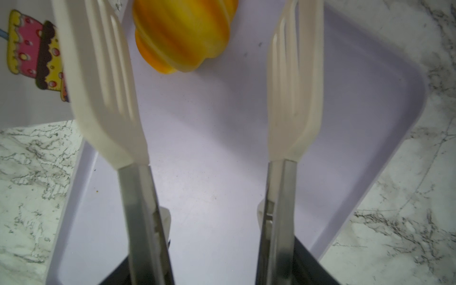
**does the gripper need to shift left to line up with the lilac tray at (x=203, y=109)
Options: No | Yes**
Yes

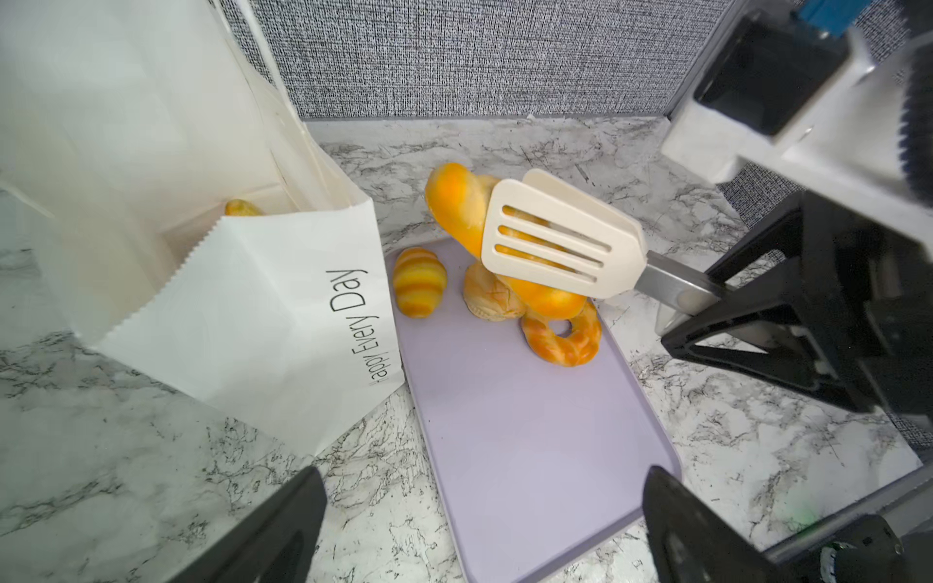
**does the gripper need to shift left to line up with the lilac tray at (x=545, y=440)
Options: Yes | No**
No

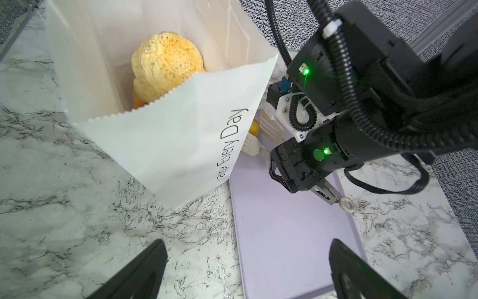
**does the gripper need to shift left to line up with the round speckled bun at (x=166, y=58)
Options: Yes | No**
Yes

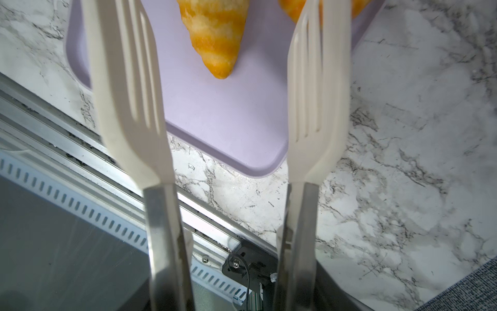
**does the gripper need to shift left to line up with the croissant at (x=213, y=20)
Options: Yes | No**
Yes

